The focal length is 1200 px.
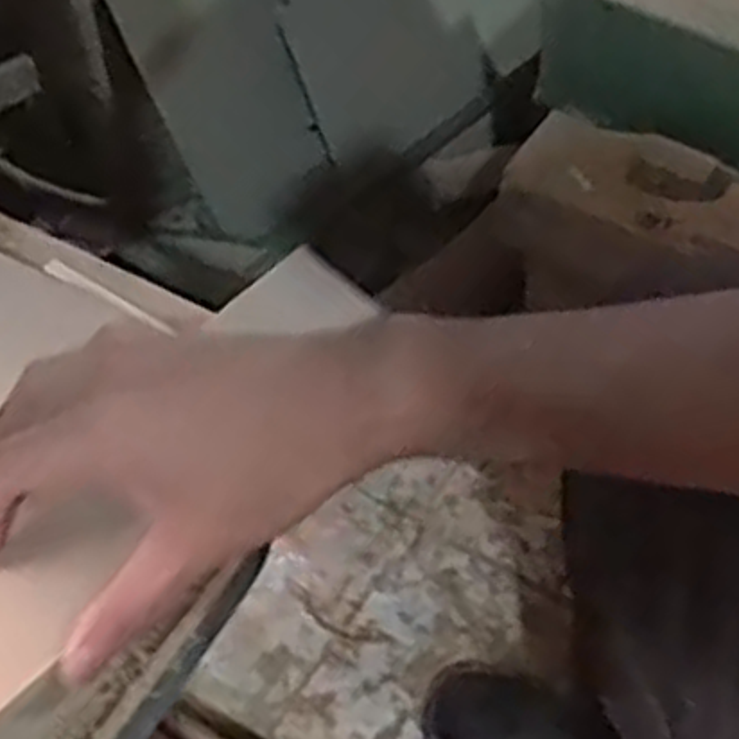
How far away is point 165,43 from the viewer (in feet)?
3.641

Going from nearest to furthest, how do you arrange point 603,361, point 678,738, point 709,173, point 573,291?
point 603,361, point 678,738, point 709,173, point 573,291

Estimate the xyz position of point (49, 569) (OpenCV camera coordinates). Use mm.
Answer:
(-109, 67, 427)

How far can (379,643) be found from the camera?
1011 mm

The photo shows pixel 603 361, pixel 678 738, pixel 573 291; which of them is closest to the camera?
pixel 603 361

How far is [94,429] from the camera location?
0.385m

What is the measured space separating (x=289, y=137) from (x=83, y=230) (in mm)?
228

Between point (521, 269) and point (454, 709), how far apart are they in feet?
1.097

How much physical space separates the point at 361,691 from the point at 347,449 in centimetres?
64.6

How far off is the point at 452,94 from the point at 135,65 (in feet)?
1.101

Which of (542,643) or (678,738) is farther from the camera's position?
(542,643)

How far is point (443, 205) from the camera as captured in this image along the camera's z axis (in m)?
1.202

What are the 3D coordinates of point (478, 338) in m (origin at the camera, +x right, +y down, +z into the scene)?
(0.036, -0.011, 0.399)

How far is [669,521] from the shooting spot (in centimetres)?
45.9

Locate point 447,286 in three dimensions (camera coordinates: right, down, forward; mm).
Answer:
(63, -68, 966)

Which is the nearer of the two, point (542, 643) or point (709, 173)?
point (709, 173)

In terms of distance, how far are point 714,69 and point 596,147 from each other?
109 millimetres

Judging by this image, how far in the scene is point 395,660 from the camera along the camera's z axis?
1.000m

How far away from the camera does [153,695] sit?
45.6cm

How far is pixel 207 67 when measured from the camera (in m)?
1.147

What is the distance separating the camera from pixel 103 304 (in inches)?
20.65

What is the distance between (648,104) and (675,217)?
8.5cm

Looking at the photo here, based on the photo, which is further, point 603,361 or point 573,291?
point 573,291
